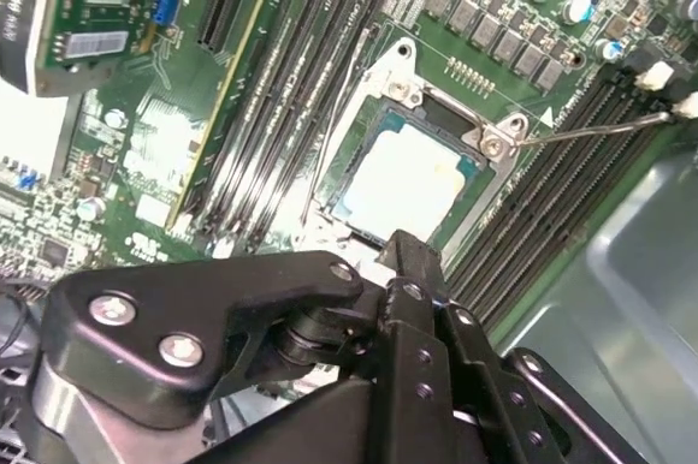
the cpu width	1.7 inches
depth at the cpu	8.2 inches
